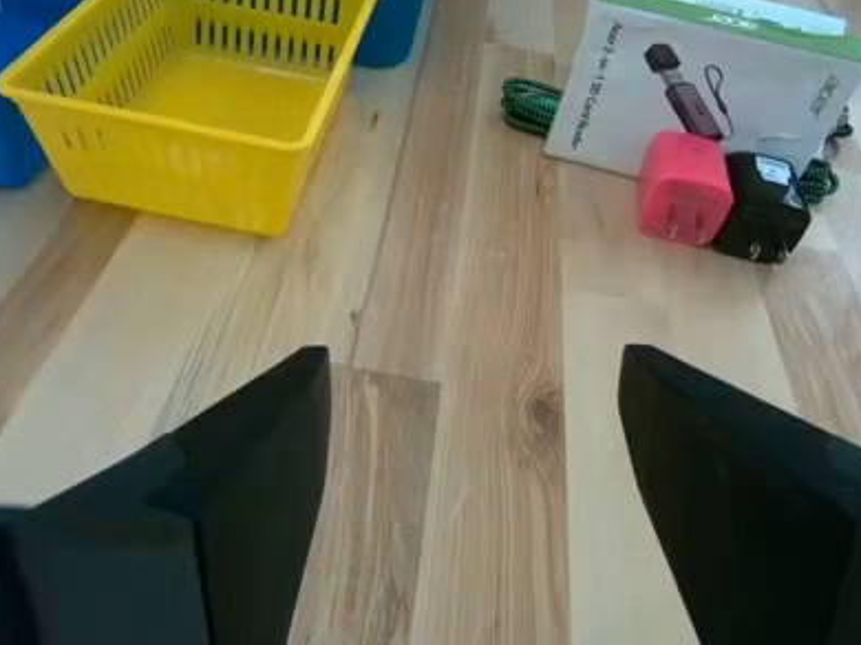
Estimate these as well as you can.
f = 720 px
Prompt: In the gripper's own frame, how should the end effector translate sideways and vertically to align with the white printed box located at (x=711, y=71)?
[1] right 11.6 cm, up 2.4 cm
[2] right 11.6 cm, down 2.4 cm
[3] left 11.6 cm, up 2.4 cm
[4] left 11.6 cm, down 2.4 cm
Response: 1

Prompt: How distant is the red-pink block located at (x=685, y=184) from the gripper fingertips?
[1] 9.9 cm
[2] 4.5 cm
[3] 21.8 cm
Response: 3

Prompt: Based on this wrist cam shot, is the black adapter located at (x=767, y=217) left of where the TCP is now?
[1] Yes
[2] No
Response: 2

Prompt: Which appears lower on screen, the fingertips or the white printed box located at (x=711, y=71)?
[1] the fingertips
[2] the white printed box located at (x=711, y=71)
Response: 1

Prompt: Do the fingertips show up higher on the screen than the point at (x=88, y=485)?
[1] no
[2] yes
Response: 2

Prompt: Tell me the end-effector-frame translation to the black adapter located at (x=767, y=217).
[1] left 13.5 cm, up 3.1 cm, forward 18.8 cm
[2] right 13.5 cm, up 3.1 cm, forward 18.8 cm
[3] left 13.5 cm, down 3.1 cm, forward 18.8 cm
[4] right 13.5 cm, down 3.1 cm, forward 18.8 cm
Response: 4

